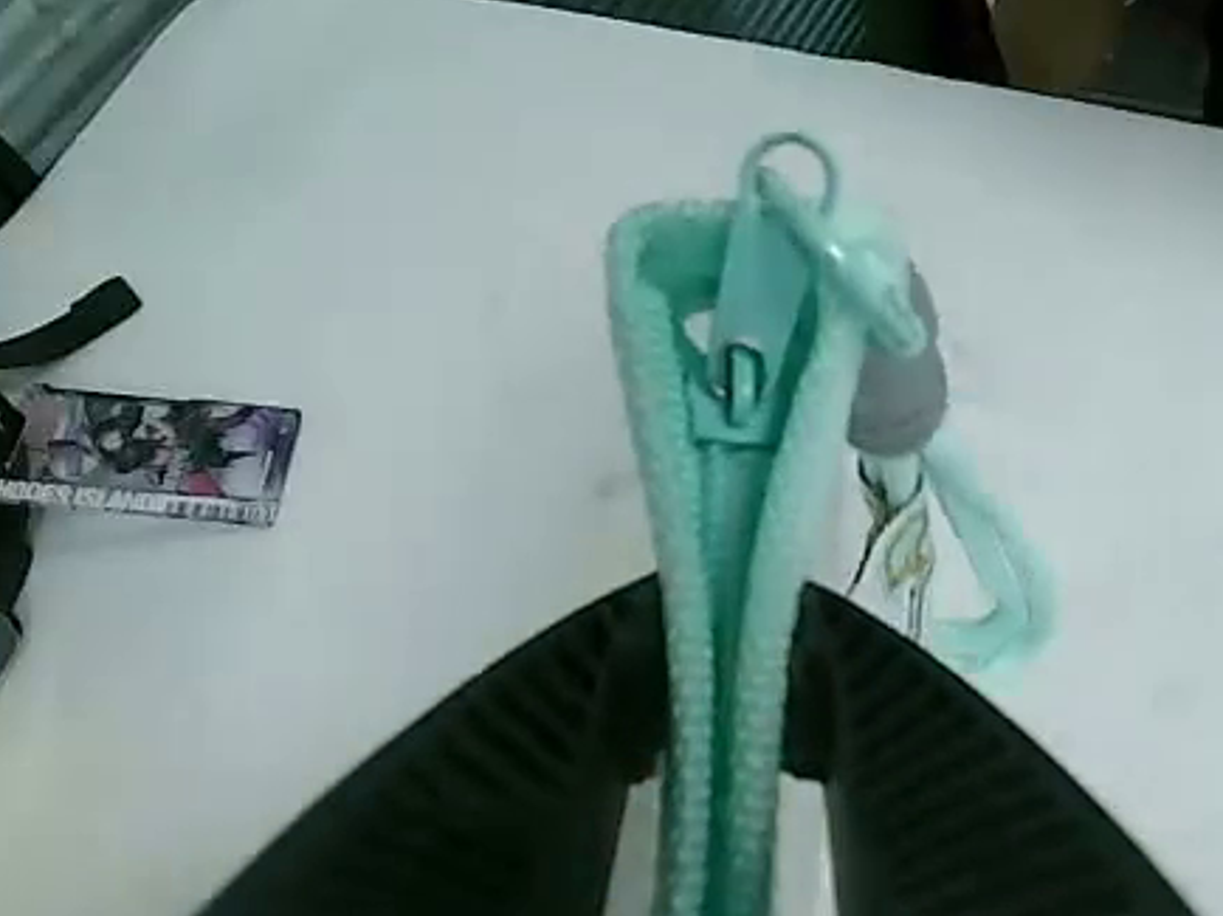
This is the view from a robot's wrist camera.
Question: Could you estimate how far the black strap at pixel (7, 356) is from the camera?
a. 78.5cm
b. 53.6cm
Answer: b

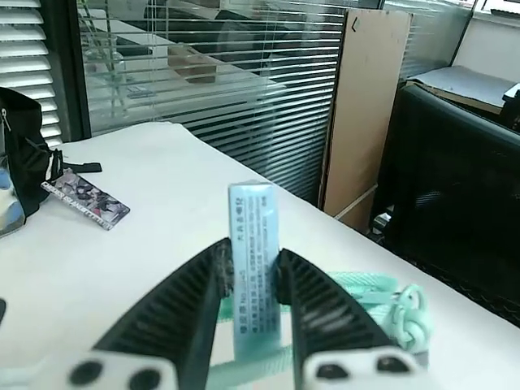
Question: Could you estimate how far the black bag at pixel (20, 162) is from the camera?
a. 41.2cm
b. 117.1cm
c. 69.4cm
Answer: a

